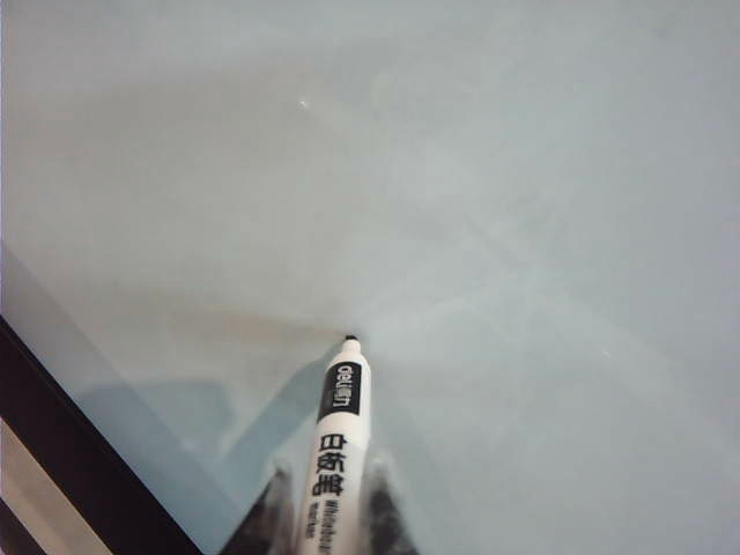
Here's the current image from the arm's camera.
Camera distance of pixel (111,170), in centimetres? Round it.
about 19 centimetres
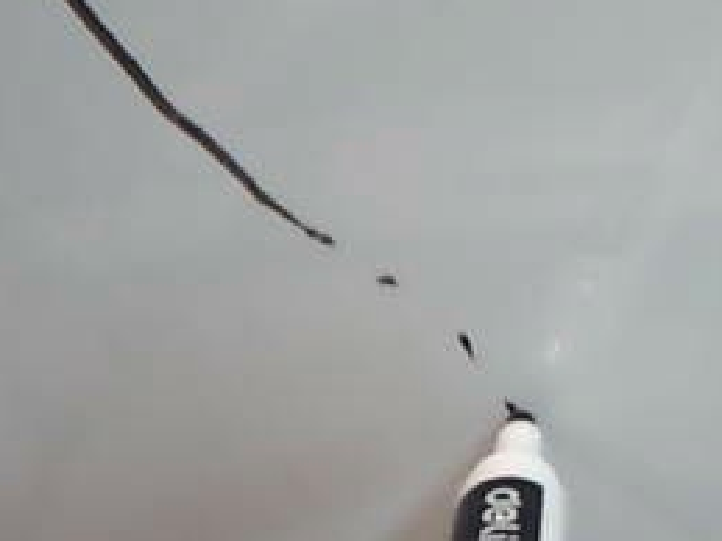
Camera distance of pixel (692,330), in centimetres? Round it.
about 17 centimetres
